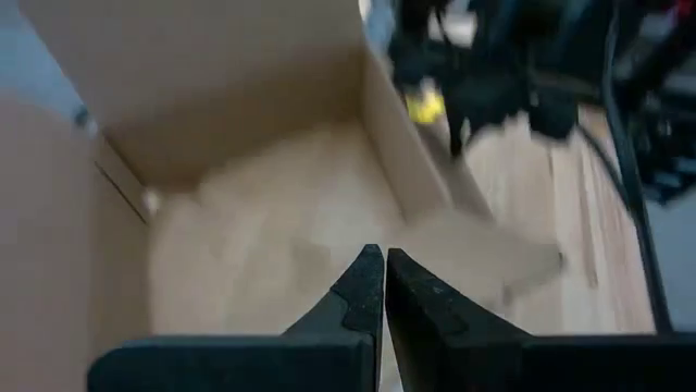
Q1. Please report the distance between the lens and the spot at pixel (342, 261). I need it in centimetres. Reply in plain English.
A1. The camera is separated from the spot at pixel (342, 261) by 41.2cm.

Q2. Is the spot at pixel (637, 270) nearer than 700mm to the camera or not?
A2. yes

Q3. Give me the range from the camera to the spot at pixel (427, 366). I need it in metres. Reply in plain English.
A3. From where the picture was taken, the spot at pixel (427, 366) is about 0.065m away.

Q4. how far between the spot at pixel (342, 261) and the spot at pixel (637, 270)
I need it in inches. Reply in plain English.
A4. The distance from the spot at pixel (342, 261) to the spot at pixel (637, 270) is 14.7in.

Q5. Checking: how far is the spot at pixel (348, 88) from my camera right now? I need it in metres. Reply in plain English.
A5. The z-distance from the camera to the spot at pixel (348, 88) is 0.465m.

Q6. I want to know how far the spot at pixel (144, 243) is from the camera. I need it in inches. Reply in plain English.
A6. Relative to the camera, the spot at pixel (144, 243) sits at a depth of 15.8in.

